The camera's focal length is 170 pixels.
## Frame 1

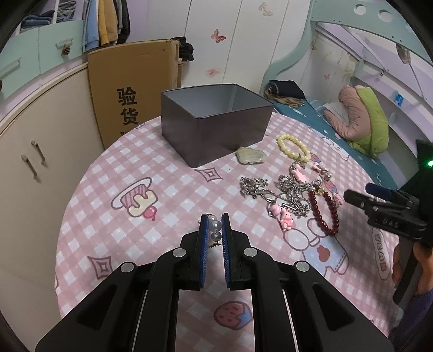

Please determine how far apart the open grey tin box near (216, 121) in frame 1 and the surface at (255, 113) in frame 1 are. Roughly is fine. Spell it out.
seven centimetres

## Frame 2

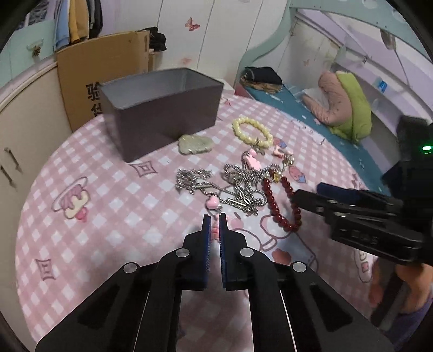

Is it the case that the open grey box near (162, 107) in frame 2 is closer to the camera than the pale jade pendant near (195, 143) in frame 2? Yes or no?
yes

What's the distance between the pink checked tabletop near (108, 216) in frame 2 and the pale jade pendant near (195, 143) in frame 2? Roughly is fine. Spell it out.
thirteen centimetres

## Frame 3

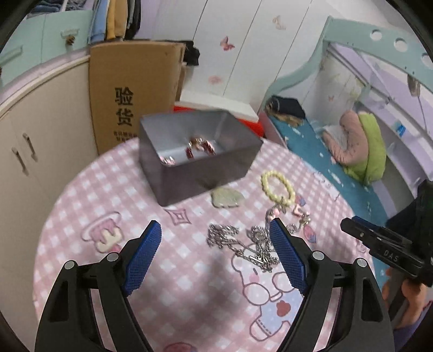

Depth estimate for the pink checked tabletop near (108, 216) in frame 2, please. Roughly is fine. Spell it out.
thirteen centimetres

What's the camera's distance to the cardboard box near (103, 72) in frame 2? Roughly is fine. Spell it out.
fifty-one centimetres

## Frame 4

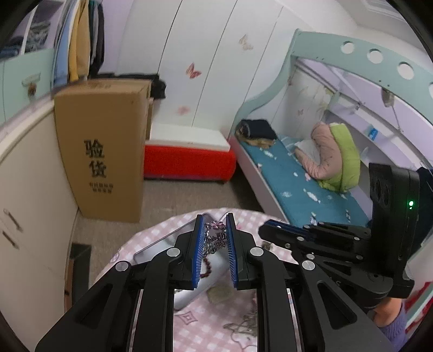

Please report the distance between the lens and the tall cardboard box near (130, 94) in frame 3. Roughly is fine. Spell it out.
sixty-five centimetres

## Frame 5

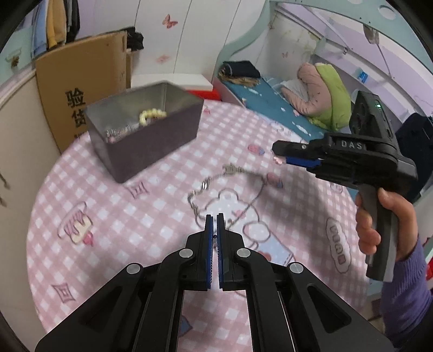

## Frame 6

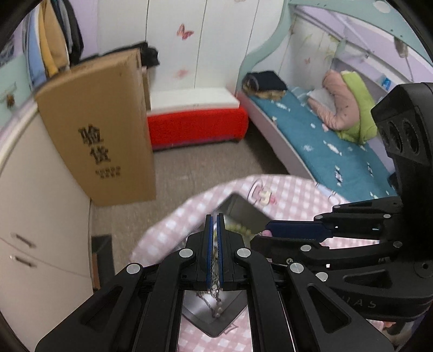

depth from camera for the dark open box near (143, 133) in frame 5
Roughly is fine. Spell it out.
sixteen centimetres

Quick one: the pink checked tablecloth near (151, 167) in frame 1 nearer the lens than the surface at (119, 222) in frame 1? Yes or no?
no

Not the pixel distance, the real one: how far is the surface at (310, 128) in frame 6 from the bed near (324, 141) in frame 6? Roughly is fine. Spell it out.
fourteen centimetres

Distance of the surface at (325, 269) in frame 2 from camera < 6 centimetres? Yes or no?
no

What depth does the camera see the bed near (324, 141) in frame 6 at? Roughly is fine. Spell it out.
ninety-six centimetres

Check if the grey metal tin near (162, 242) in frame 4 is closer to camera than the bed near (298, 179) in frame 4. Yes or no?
yes

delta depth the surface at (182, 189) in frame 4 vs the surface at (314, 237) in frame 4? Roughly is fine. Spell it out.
one hundred twenty-three centimetres

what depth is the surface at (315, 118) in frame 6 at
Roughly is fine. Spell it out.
one hundred fifteen centimetres

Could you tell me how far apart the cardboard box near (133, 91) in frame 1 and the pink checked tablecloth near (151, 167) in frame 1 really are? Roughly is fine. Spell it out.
seventy-one centimetres

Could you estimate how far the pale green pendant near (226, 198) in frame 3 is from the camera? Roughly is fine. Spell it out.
twenty-two centimetres

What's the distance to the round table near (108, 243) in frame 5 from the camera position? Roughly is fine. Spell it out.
fourteen centimetres

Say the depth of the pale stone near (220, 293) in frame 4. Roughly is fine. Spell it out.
twenty-three centimetres

